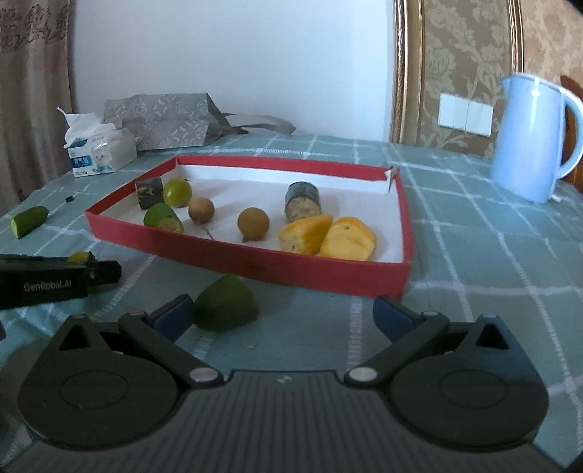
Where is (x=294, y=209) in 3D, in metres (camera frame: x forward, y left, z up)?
(0.260, -0.011, 0.021)

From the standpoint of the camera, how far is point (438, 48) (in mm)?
499

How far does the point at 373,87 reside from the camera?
0.675m

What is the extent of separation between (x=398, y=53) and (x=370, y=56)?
0.390 ft

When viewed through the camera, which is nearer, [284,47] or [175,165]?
[175,165]

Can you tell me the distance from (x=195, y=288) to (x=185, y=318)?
8.9 centimetres

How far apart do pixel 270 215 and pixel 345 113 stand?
1.923 feet

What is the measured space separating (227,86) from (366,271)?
787 mm

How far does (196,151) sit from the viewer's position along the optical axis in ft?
1.716

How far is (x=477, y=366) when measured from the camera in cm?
4.9

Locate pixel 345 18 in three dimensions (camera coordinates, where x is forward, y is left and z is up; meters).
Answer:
(0.581, -0.175, 0.605)

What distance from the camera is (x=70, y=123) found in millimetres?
416

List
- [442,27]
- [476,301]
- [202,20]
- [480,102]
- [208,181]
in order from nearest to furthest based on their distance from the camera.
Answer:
[476,301] < [208,181] < [442,27] < [480,102] < [202,20]

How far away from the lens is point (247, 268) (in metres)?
0.201

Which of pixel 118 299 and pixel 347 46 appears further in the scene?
pixel 347 46

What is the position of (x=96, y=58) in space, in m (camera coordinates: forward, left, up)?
(0.739, 0.764, 0.706)

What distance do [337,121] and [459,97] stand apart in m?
0.369

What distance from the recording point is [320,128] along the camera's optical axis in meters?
0.770

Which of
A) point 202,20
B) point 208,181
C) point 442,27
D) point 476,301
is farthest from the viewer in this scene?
point 202,20

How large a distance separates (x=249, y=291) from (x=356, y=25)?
0.786m

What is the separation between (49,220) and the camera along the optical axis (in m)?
0.301

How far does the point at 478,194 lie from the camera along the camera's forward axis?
0.352 metres

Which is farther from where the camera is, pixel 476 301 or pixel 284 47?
pixel 284 47
